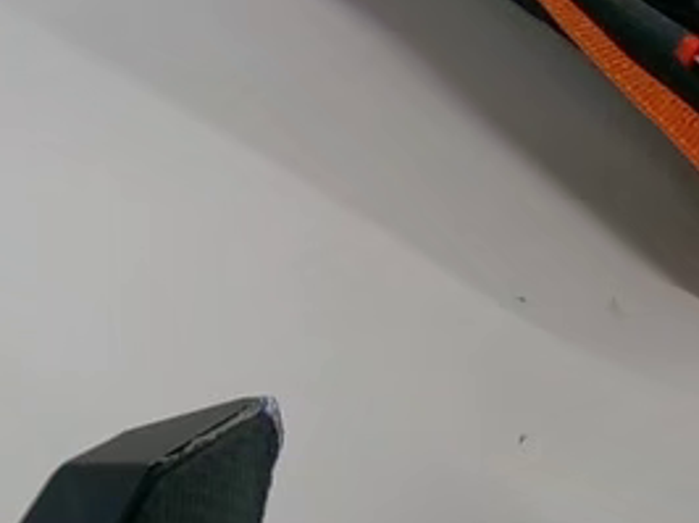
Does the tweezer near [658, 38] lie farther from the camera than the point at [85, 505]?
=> yep
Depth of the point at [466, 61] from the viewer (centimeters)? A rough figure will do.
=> 24
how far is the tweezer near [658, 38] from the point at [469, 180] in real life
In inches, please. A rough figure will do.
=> 2
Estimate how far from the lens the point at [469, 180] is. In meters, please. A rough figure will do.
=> 0.22
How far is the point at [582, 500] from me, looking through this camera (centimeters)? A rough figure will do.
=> 17
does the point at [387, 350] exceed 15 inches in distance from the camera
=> nope
